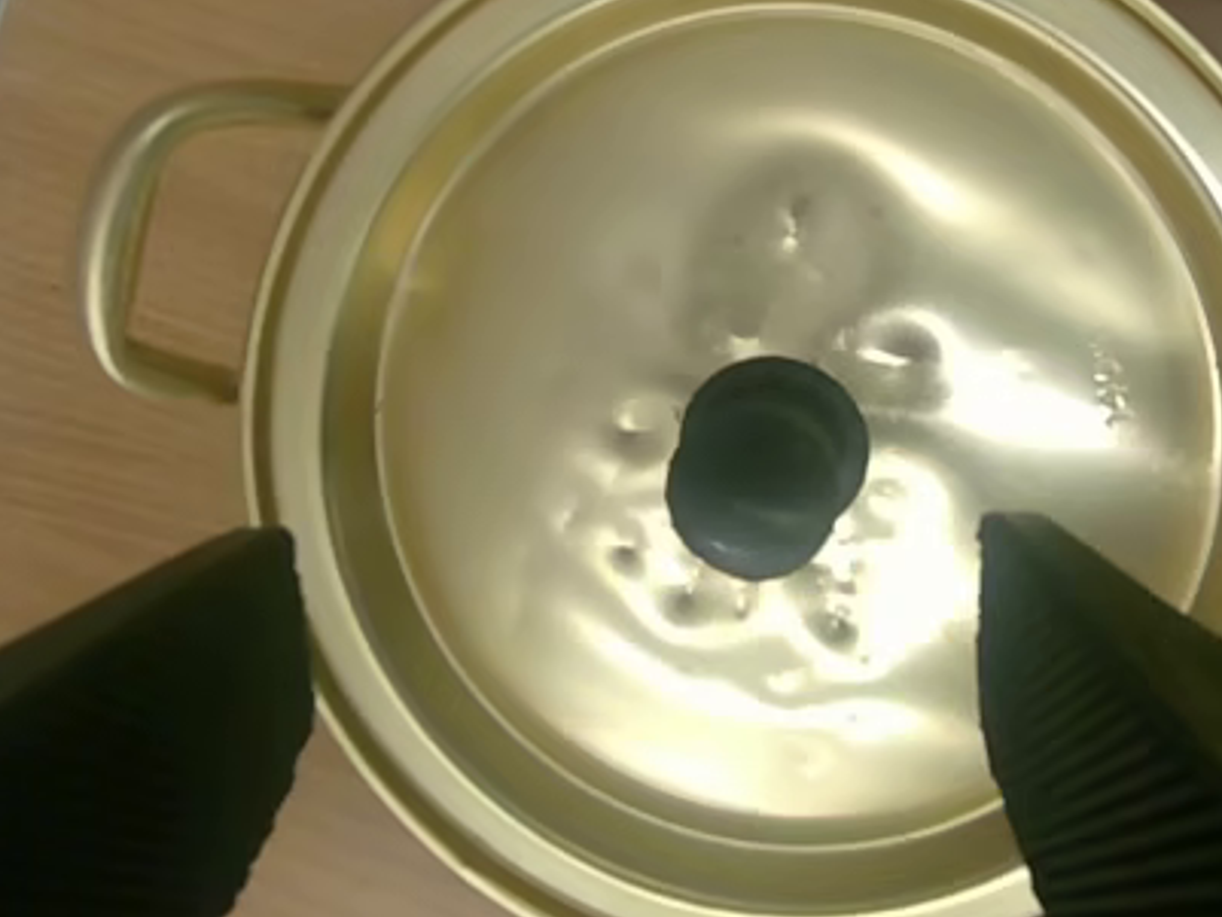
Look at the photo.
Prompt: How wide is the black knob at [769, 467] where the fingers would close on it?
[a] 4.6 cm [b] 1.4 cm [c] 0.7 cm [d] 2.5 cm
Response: [d] 2.5 cm

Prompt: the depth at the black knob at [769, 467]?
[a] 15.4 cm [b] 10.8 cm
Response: [a] 15.4 cm

